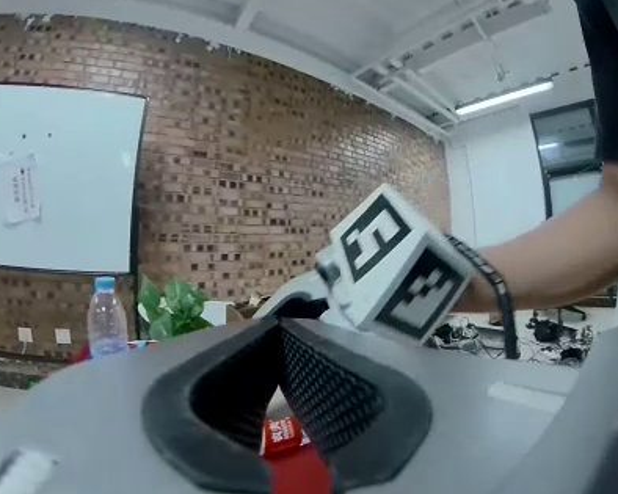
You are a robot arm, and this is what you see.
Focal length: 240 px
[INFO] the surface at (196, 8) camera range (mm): 1242
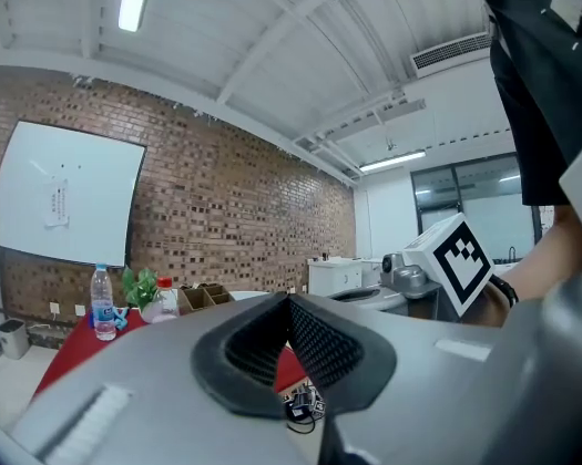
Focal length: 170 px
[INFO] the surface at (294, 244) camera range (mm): 2448
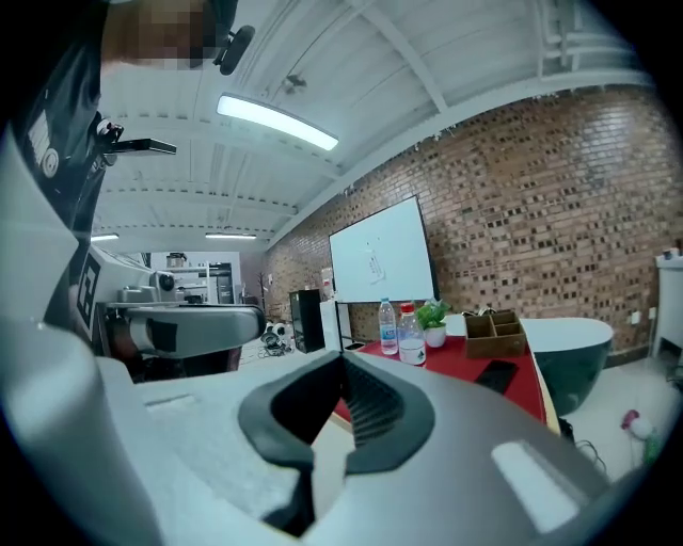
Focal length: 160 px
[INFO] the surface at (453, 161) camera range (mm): 1211
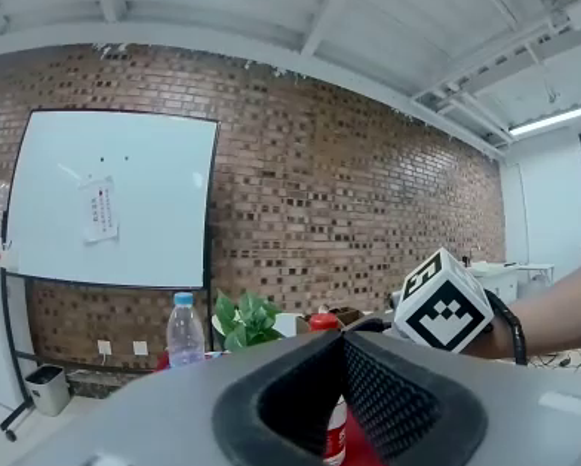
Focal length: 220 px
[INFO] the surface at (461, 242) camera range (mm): 2167
